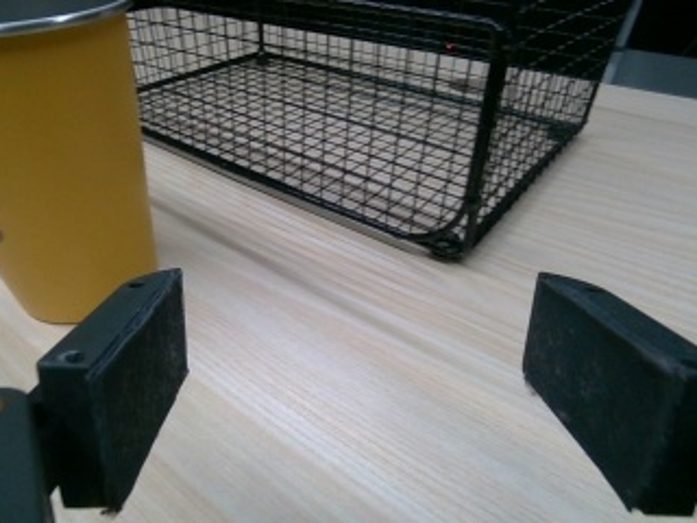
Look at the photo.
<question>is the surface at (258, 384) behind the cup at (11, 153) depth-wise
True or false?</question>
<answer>True</answer>
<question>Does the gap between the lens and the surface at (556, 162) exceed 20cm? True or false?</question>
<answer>True</answer>
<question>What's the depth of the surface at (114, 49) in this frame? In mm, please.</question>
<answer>143mm</answer>
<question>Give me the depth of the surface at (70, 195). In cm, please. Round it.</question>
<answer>15cm</answer>
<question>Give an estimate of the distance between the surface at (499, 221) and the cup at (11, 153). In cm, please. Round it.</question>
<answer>22cm</answer>
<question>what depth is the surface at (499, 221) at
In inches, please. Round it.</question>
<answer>10in</answer>
